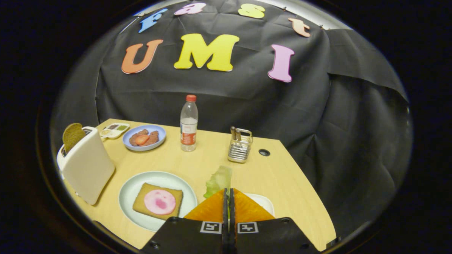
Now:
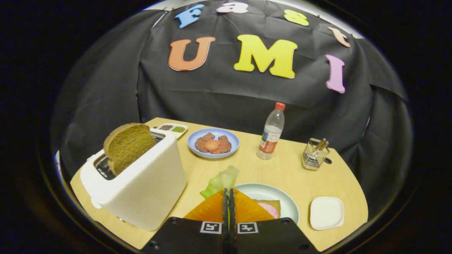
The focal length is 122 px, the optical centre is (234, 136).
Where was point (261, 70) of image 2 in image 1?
[199, 66]
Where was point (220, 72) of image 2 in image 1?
[162, 72]
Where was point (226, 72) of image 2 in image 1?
[167, 71]
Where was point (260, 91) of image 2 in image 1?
[195, 86]
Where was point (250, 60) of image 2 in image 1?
[189, 58]
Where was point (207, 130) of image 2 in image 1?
[143, 127]
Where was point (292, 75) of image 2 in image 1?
[229, 68]
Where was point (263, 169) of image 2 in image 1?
[181, 161]
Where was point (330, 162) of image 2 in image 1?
[268, 154]
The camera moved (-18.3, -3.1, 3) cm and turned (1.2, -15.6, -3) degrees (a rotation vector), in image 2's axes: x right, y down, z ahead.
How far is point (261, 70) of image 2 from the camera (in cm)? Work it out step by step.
Same point in image 1: (199, 66)
Lens distortion: too large to triangulate
Estimated depth ≈ 59.2 cm
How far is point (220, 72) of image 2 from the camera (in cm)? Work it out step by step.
Same point in image 1: (162, 72)
Lens distortion: too large to triangulate
Estimated depth ≈ 62.6 cm
